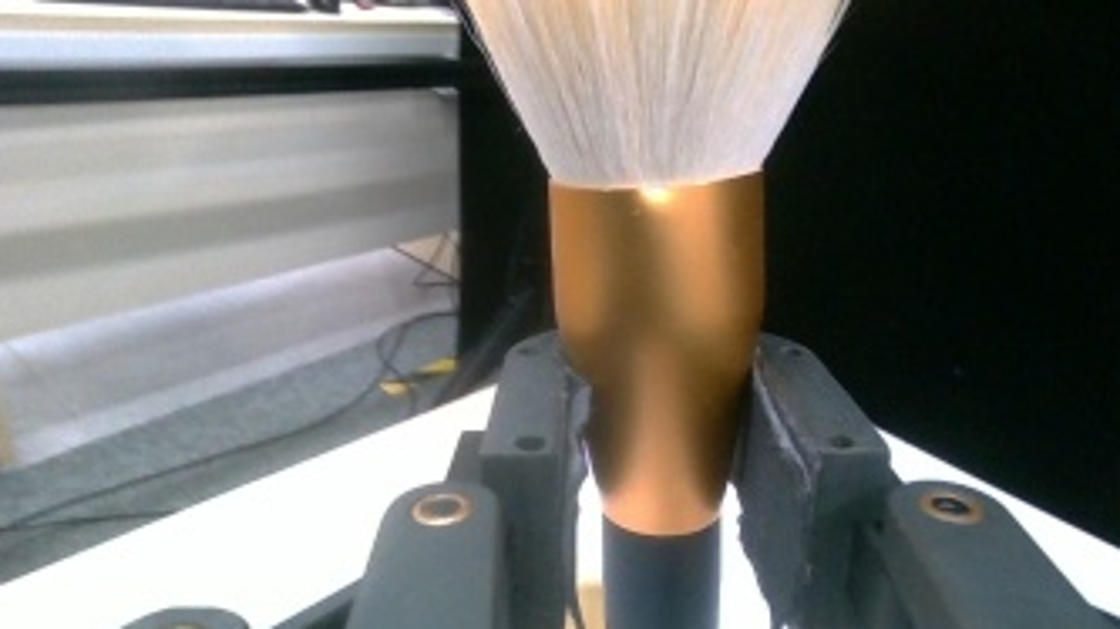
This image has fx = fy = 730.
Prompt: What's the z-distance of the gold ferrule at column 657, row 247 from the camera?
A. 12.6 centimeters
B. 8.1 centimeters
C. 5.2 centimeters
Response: B. 8.1 centimeters

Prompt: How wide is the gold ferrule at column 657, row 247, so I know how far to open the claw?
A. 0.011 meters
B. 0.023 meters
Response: B. 0.023 meters

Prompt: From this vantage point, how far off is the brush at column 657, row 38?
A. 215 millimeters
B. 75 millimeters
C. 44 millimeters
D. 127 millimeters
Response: B. 75 millimeters

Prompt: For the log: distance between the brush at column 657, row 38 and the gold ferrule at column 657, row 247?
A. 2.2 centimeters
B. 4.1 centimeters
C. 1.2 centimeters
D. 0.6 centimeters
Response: A. 2.2 centimeters

